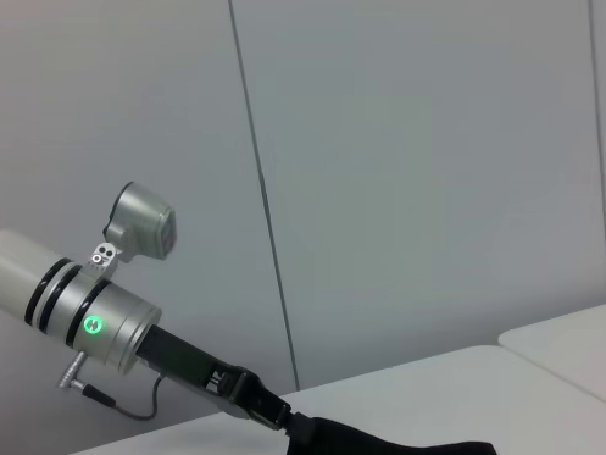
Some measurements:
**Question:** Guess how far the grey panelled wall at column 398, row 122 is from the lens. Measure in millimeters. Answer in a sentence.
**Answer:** Seen from the camera, the grey panelled wall at column 398, row 122 lies at a depth of 816 mm.

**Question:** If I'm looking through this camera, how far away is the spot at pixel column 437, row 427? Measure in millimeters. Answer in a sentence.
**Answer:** Along the camera's viewing axis, the spot at pixel column 437, row 427 is 662 mm out.

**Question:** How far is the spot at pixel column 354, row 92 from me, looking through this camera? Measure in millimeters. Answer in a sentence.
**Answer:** The estimated depth of the spot at pixel column 354, row 92 from the camera is 799 mm.

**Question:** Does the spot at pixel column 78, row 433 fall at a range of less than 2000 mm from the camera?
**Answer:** yep

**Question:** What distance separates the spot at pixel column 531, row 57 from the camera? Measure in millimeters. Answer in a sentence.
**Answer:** In camera coordinates, the spot at pixel column 531, row 57 has a depth of 832 mm.

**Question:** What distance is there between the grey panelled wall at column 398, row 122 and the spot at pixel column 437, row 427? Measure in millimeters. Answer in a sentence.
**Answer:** The 3D distance between the grey panelled wall at column 398, row 122 and the spot at pixel column 437, row 427 comes to 332 mm.

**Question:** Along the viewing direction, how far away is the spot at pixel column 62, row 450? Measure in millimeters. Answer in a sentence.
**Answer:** From the viewpoint of this photo, the spot at pixel column 62, row 450 is 811 mm away.

